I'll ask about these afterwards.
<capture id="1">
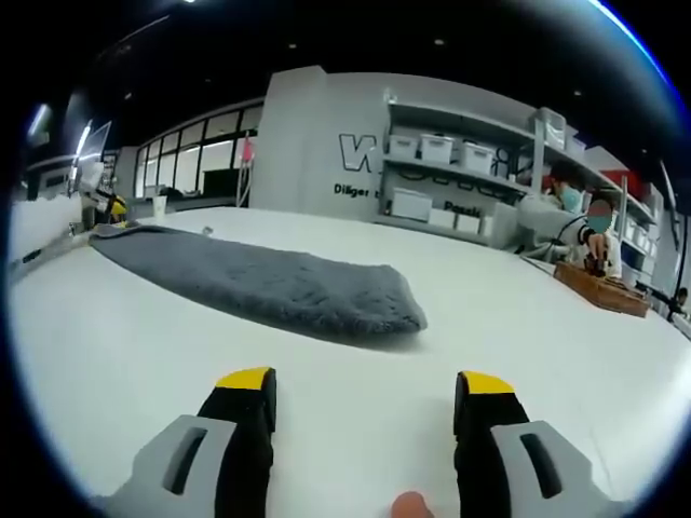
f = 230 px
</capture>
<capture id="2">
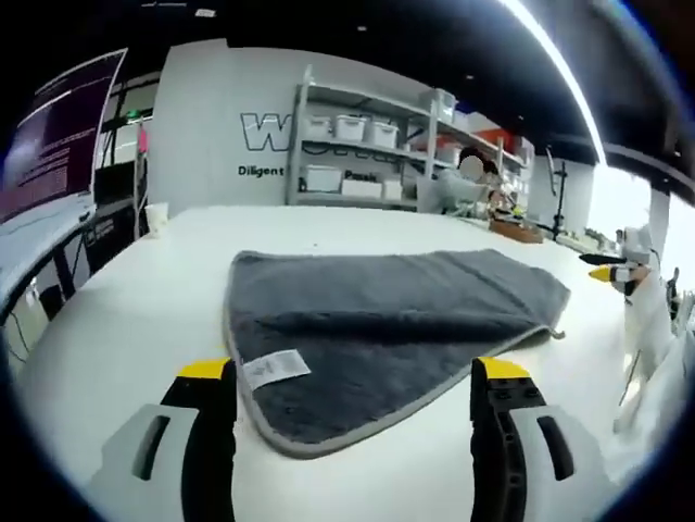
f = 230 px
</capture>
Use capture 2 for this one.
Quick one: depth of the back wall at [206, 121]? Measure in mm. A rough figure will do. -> The camera is 1821 mm from the back wall at [206, 121].
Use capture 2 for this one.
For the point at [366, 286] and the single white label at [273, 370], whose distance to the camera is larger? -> The point at [366, 286] is deeper.
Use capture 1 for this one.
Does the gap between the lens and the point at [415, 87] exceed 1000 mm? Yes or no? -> yes
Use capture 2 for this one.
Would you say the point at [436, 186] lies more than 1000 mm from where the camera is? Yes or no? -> yes
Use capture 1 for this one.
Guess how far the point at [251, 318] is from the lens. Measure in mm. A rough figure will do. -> Close to 178 mm.
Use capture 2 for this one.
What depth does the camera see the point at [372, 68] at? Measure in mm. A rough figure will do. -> 2349 mm or so.
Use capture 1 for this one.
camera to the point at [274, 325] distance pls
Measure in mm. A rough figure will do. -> 177 mm.
